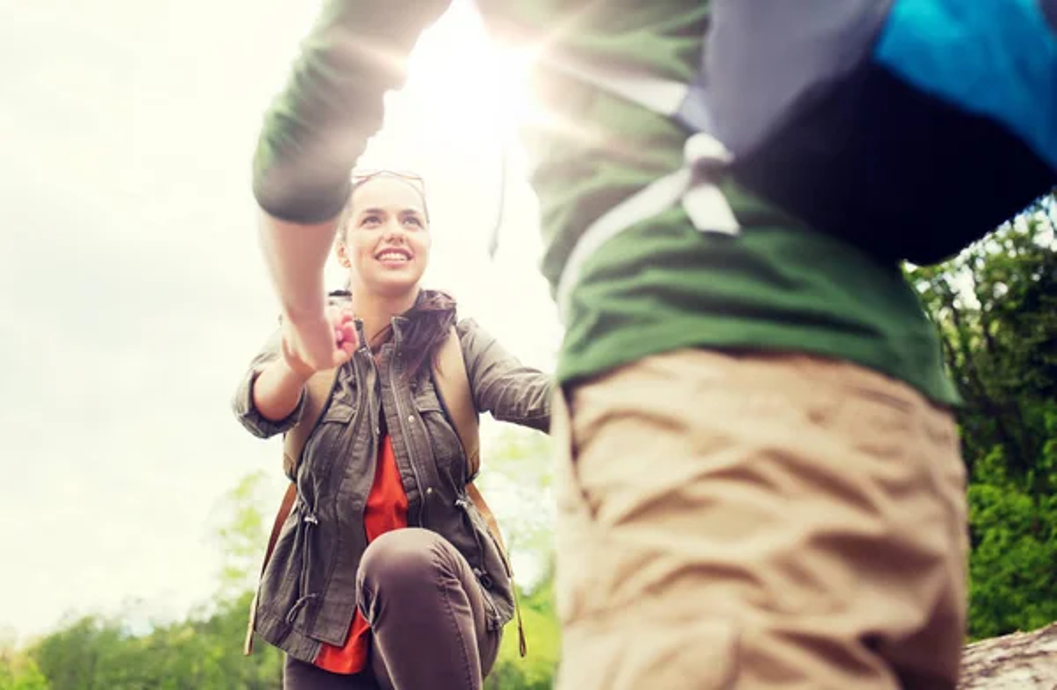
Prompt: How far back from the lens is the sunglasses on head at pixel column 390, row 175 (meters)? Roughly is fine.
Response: ~3.20 meters

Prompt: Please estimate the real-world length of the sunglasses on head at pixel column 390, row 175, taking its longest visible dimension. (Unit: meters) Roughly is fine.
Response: ~0.15 meters

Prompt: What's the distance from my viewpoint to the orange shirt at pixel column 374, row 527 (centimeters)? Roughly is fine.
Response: ~291 centimeters

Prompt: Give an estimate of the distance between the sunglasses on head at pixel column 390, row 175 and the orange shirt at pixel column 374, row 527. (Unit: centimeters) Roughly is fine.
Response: ~75 centimeters

